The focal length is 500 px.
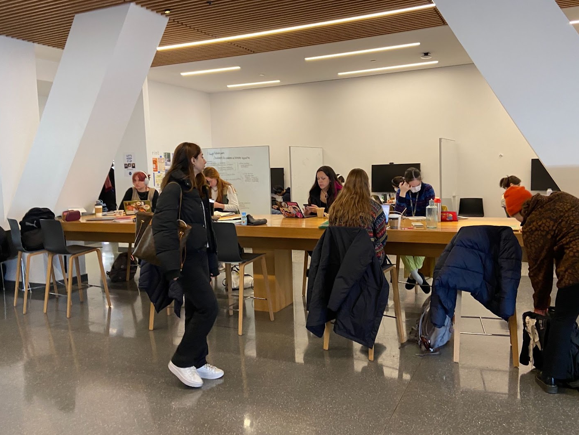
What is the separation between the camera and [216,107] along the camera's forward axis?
38.3 feet

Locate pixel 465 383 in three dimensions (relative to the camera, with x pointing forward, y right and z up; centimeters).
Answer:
(308, 108, -102)

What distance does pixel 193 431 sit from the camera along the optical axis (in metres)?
2.63

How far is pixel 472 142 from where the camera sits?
9277 mm

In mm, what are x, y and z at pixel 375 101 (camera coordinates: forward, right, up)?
(10058, 1724, 2331)

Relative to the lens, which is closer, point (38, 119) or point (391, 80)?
point (38, 119)

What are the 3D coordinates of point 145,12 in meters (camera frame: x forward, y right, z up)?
(5.21, -1.48, 2.12)

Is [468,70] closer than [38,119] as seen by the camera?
No

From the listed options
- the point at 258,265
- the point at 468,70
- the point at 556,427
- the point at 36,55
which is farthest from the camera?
the point at 468,70

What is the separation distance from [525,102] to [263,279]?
2629 mm

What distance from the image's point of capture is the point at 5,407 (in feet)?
9.82

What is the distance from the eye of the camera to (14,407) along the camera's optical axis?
2.99 metres

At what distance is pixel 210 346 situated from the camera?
3.84 meters

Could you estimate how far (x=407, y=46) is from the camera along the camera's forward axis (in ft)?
24.8

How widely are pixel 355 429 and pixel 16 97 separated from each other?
5.53 m

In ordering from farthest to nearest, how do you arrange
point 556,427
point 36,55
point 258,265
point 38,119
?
point 36,55, point 38,119, point 258,265, point 556,427

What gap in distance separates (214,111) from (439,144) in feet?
17.2

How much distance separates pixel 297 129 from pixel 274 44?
13.2ft

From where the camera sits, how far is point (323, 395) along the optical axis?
2.97 metres

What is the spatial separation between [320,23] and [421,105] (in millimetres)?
4382

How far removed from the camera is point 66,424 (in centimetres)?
276

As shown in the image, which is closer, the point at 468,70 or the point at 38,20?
the point at 38,20

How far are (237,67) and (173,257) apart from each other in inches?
258
